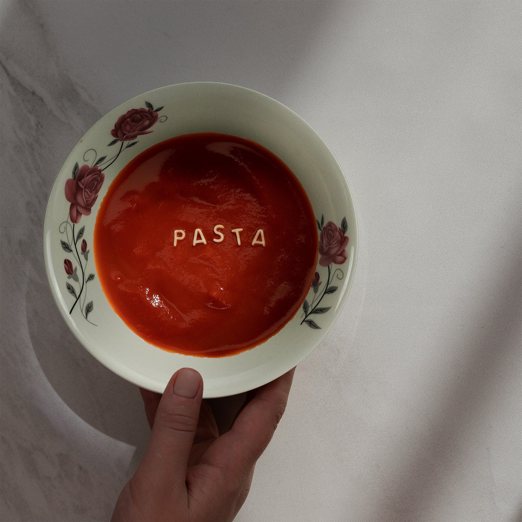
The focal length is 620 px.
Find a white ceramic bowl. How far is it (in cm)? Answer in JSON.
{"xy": [116, 155], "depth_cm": 34.6}
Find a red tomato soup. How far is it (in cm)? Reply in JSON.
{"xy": [205, 244], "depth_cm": 35.3}
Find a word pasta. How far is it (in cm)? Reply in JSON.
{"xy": [220, 236], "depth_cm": 35.3}
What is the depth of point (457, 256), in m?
0.38
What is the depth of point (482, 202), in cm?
37.9
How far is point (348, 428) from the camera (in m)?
0.38
